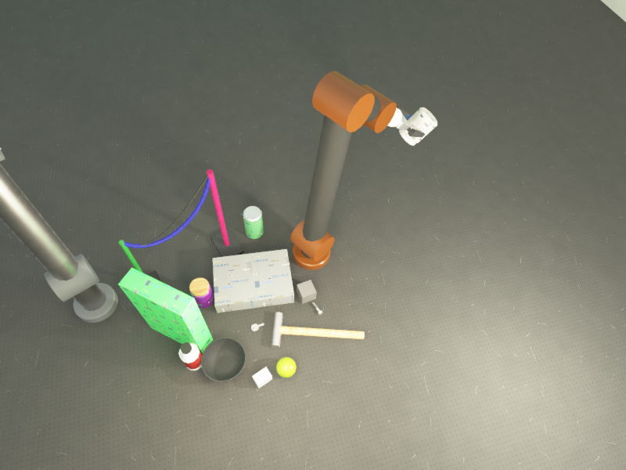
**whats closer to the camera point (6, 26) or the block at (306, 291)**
The block at (306, 291)

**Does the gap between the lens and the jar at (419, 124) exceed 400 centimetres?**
No

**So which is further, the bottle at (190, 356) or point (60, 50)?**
Point (60, 50)

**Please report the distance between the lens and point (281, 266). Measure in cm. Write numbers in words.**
One hundred forty-four centimetres

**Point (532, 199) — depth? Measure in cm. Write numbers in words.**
One hundred seventy-three centimetres

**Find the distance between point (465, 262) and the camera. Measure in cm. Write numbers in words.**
One hundred fifty-five centimetres

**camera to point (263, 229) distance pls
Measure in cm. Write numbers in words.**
One hundred fifty-seven centimetres

